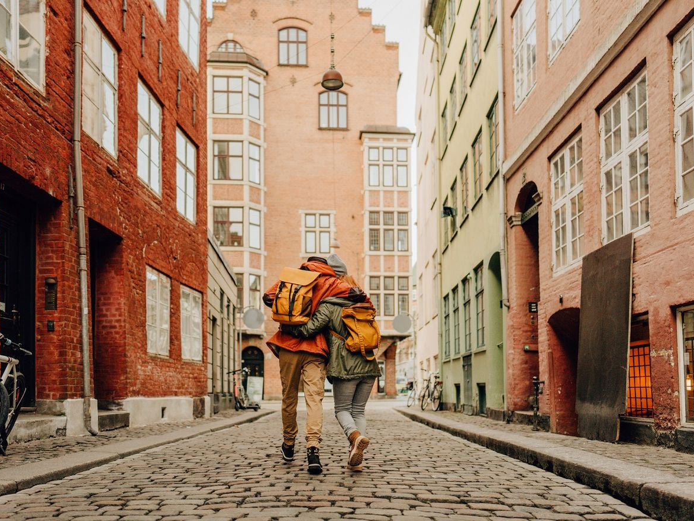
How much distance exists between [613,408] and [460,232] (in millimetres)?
13308

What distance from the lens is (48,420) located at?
10012 millimetres

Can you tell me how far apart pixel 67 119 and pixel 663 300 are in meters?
7.63

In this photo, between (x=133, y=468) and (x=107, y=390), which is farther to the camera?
(x=107, y=390)

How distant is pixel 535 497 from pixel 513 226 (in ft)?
32.7

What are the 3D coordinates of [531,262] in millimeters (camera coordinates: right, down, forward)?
(3235, 36, 15269)

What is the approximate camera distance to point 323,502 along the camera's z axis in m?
5.44

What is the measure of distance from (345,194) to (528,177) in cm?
2933

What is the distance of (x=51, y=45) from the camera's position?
1084cm

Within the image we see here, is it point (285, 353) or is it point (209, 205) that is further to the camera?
point (209, 205)

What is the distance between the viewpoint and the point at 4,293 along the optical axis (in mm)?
10374

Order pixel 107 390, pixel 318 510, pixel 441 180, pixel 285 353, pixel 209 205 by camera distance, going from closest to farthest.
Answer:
pixel 318 510 → pixel 285 353 → pixel 107 390 → pixel 441 180 → pixel 209 205

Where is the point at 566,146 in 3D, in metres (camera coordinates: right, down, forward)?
(3.12, -1.62, 12.36)

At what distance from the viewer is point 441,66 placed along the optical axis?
89.4ft

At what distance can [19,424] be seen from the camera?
30.5 ft

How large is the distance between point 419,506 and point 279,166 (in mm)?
38335

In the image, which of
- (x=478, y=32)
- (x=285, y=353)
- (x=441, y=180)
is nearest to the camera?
(x=285, y=353)

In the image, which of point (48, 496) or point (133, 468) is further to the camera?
point (133, 468)

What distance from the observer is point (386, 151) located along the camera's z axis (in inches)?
1707

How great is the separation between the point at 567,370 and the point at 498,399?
15.4 feet

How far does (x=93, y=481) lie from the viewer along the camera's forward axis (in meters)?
6.72

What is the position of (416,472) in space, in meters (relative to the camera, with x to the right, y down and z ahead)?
(0.58, 1.79, 7.32)

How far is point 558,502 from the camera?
5.72 metres
